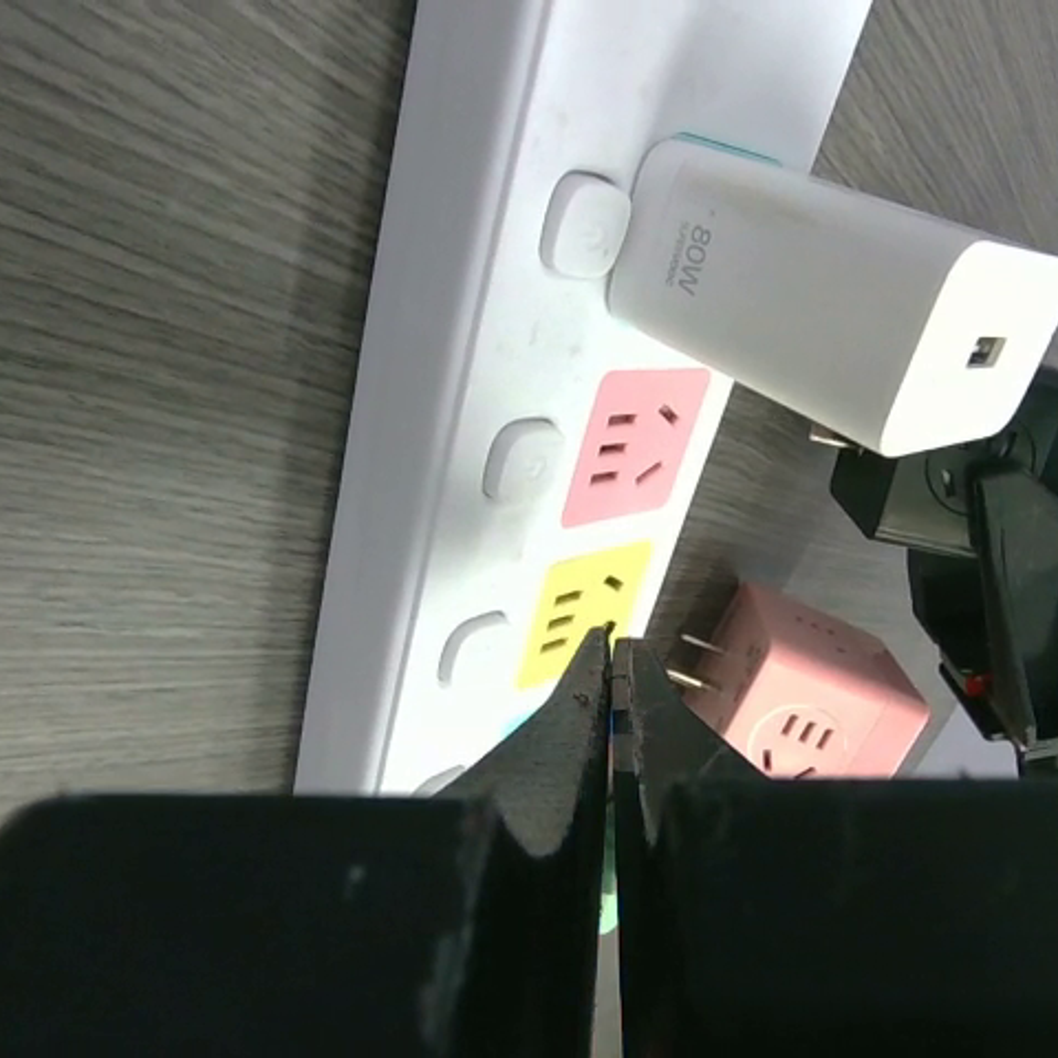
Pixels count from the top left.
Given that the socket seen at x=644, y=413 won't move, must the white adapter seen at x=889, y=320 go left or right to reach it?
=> Left.
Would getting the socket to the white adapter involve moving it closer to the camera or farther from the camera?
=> Closer.
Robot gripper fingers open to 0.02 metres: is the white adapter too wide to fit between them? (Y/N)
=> Y.
